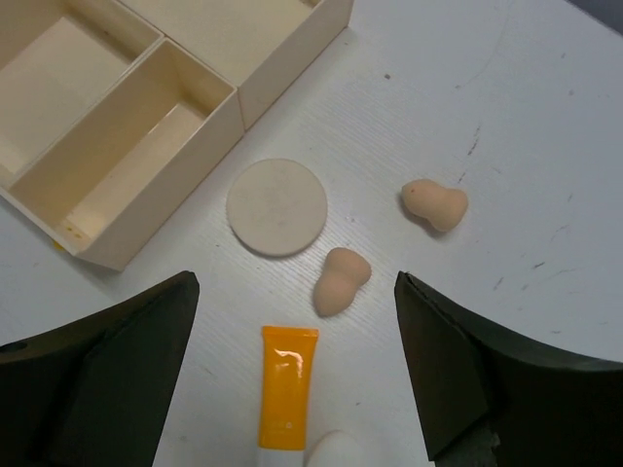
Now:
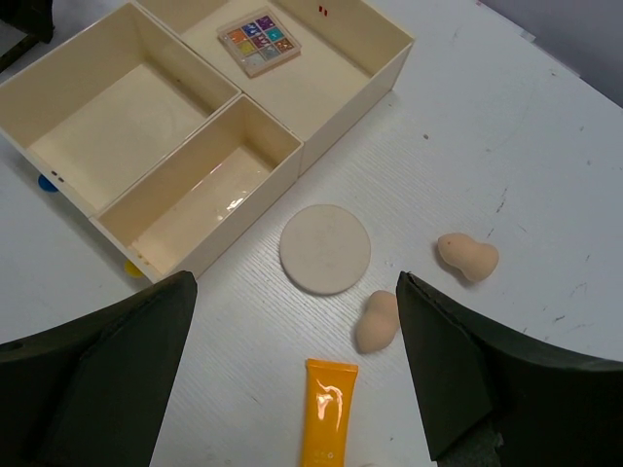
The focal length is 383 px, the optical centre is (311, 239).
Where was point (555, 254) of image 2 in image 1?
[533, 196]
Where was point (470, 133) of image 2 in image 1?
[437, 69]
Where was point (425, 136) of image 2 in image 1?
[387, 76]
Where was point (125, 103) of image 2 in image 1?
[48, 62]
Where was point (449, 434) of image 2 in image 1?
on the gripper
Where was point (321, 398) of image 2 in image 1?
[279, 366]
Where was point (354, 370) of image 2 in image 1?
[315, 334]
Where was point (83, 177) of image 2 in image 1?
[7, 148]
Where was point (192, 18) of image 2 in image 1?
out of view
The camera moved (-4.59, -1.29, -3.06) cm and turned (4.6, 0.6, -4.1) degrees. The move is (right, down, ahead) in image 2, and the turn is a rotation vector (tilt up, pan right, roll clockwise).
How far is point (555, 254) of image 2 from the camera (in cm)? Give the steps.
Match in image 1: (533, 196)
Lens distortion: small
With the camera's turn undone = (533, 196) rotated by (-4.6, -0.6, 4.1) degrees = (528, 243)
Parallax in x = 528 − 555 = -27 px
Pixels from centre = 528 − 311 = 217 px
Depth = (focal length × move right − pixels from centre × move ahead) ÷ parallax = (383 × (-4.59) − 217 × (-3.06)) ÷ (-27) = (-1757.97 − (-664.02)) ÷ (-27) = -1093.95 ÷ (-27) = 40.5 cm
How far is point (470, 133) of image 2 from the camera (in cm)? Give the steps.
Match in image 1: (437, 69)
Lens distortion: small
With the camera's turn undone = (437, 69) rotated by (-4.6, -0.6, 4.1) degrees = (439, 114)
Parallax in x = 439 − 470 = -31 px
Pixels from centre = 439 − 311 = 128 px
Depth = (focal length × move right − pixels from centre × move ahead) ÷ parallax = (383 × (-4.59) − 128 × (-3.06)) ÷ (-31) = (-1757.97 − (-391.68)) ÷ (-31) = -1366.29 ÷ (-31) = 44.1 cm
